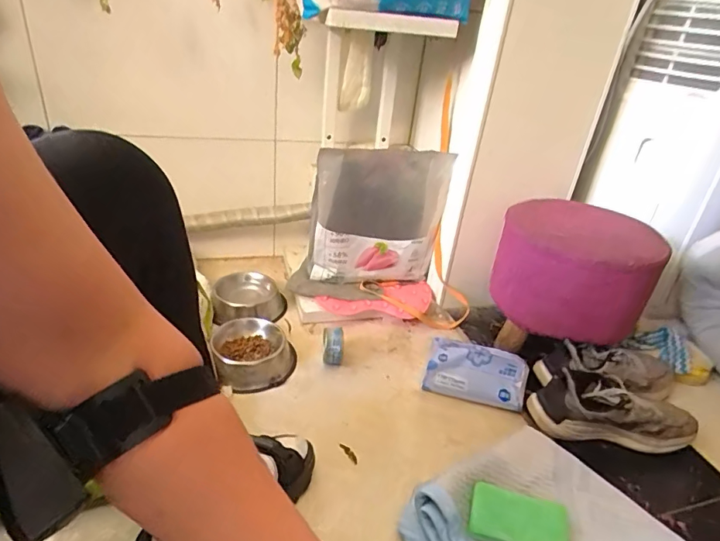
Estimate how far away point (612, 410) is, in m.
0.73
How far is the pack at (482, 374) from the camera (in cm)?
84.1
